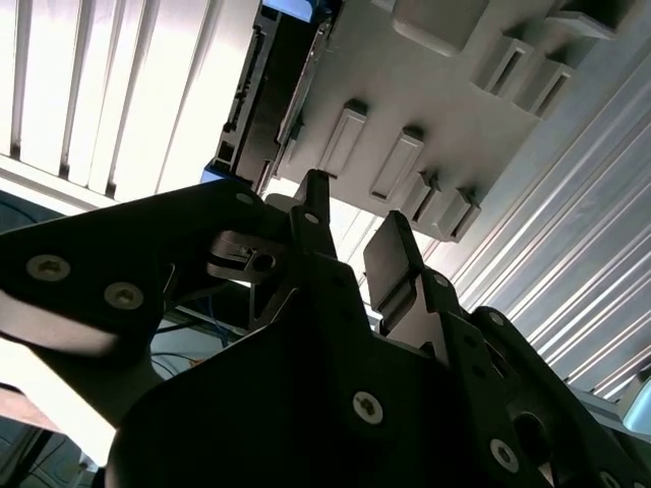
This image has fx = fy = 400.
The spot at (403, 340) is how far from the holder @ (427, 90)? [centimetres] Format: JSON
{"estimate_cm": 22.7}

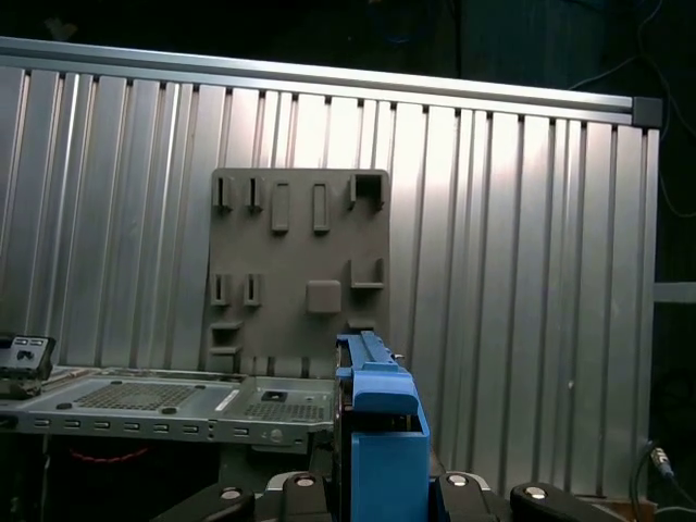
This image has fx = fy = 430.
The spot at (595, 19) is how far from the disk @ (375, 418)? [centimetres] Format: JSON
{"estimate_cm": 172.4}

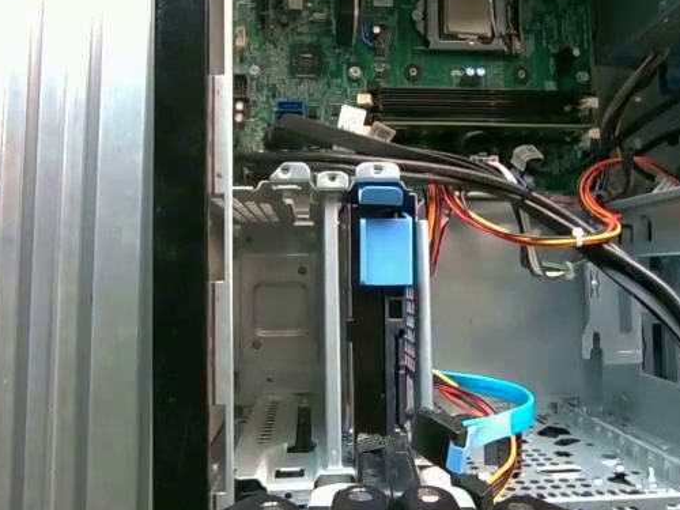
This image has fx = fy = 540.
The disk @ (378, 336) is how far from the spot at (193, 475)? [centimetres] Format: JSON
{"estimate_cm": 8.3}

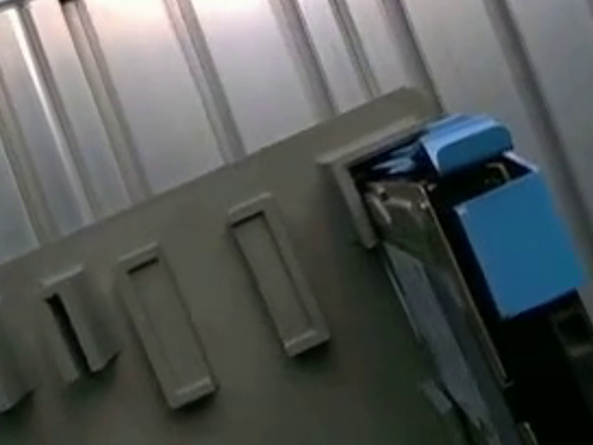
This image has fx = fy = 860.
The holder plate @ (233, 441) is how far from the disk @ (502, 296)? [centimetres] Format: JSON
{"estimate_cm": 18.0}

